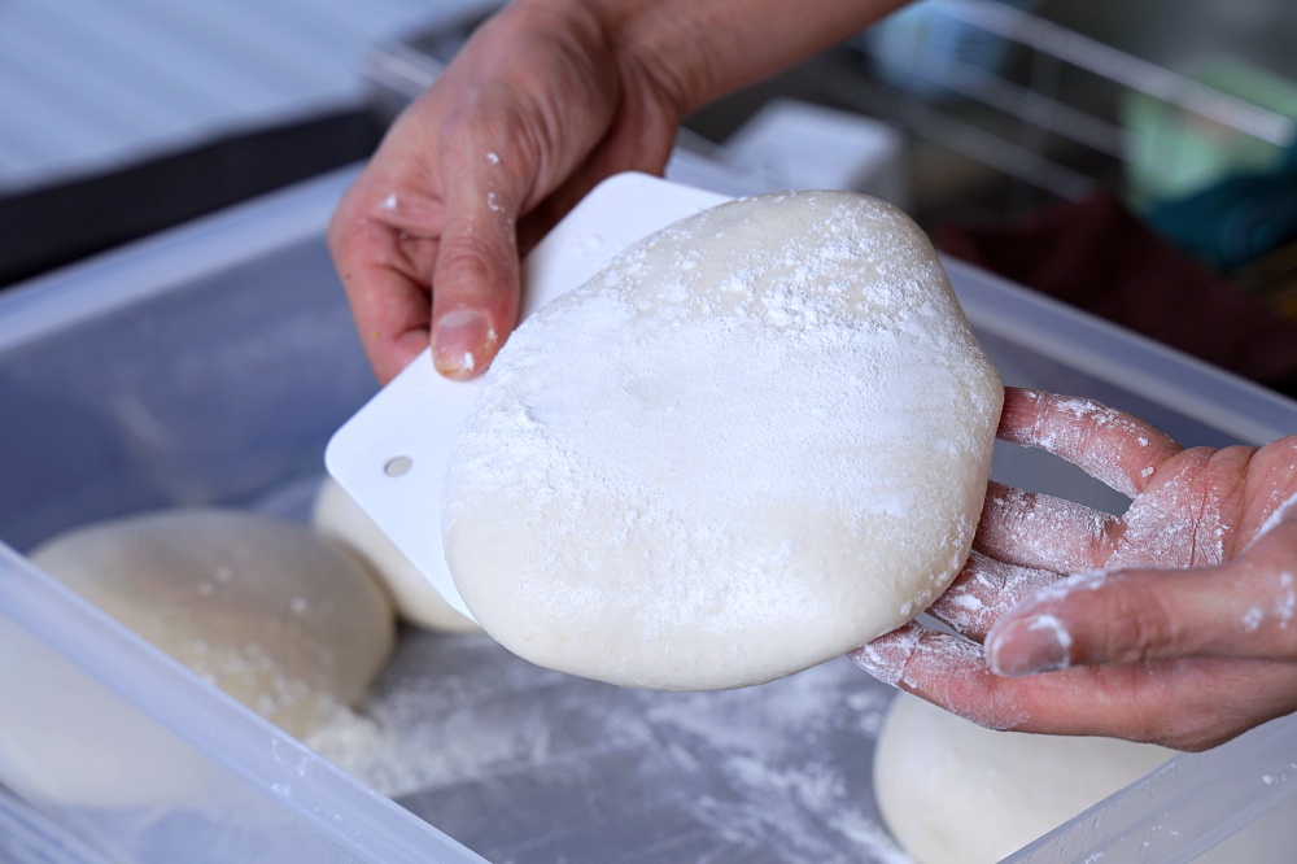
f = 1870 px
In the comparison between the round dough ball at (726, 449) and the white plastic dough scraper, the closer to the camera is the round dough ball.
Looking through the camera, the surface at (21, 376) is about 69cm away.
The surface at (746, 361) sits 50cm from the camera.
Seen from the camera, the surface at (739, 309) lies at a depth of 51cm.
